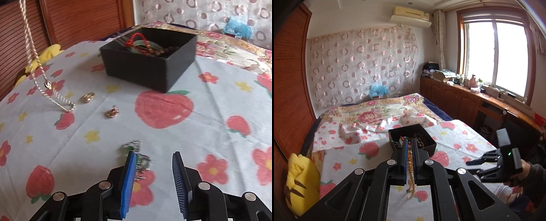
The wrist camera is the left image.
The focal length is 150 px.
How far does the spot at (269,176) sit from the cloth located at (218,150)?
[A] 3.3 cm [B] 7.2 cm [C] 1.5 cm [D] 15.8 cm
B
How far does the cloth located at (218,150) lie from the point of view of this shot?
[A] 14.6 cm [B] 7.4 cm [C] 28.7 cm [D] 3.8 cm
A
Which object, the spot at (128,2) or the spot at (177,213), has more distance to the camera?
[A] the spot at (177,213) [B] the spot at (128,2)
B
Distance between the spot at (128,2) and the spot at (28,109) please
[A] 129.8 cm [B] 391.2 cm [C] 679.3 cm [D] 225.3 cm
D
Looking at this photo, is the spot at (166,193) farther from the camera than the spot at (264,80)?
[A] Yes [B] No
B
Work out how far the spot at (269,176) is from the camera's viewpoint.
[A] 37.2 cm [B] 10.8 cm [C] 20.0 cm [D] 5.8 cm
B
Depth to the spot at (212,71), please.
[A] 17.2 cm [B] 25.0 cm [C] 52.7 cm [D] 36.3 cm
B
Give me the range from the camera to the spot at (28,109).
[A] 25.6 cm [B] 47.2 cm
A
